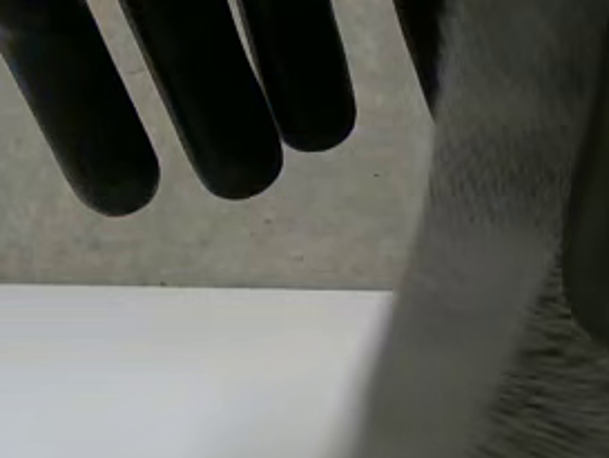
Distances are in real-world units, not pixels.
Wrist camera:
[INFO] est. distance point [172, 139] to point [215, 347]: 16.3 centimeters
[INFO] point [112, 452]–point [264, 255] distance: 25.9 centimeters
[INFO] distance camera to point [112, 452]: 41.1 centimeters
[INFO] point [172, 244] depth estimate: 63.9 centimeters
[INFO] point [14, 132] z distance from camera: 61.3 centimeters
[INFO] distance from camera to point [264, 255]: 64.8 centimeters
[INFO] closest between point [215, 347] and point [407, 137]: point [215, 347]
